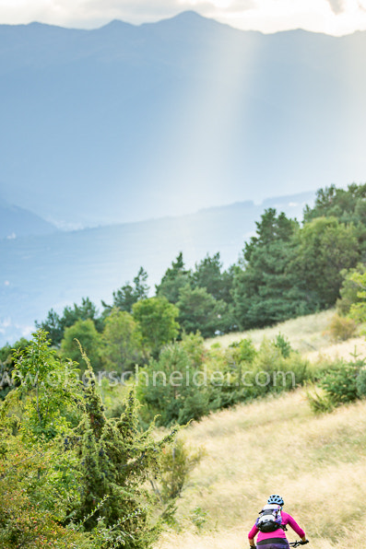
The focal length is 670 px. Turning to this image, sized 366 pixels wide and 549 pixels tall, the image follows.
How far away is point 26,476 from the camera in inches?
315

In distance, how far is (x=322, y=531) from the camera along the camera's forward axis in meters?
12.2

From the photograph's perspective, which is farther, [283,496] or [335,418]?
[335,418]

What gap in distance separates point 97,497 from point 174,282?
72.3 m

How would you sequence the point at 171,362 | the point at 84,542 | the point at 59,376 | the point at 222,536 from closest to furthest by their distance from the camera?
the point at 84,542, the point at 59,376, the point at 222,536, the point at 171,362

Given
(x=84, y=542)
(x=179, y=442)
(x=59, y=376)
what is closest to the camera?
(x=84, y=542)

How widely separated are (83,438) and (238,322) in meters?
61.8

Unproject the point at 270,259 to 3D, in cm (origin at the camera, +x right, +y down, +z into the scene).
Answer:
(918, -151, 7072)

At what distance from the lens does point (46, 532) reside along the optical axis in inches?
296

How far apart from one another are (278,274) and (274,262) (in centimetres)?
133

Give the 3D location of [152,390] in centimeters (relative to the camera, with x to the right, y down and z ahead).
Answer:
(-136, 516, 2978)

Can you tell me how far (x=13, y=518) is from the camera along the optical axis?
728cm

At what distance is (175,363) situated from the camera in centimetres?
3076

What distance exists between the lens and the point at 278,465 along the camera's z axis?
61.7 feet

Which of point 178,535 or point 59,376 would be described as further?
point 178,535

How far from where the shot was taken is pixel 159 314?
6289 centimetres

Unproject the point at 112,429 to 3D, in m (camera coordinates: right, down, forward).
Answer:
(-0.96, 2.09, 8.98)

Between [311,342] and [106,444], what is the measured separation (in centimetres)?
3841

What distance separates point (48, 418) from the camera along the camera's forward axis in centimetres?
973

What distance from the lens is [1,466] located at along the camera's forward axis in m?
7.63

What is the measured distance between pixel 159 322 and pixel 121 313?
19.3 ft

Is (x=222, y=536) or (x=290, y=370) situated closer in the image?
(x=222, y=536)

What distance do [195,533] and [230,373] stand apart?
692 inches
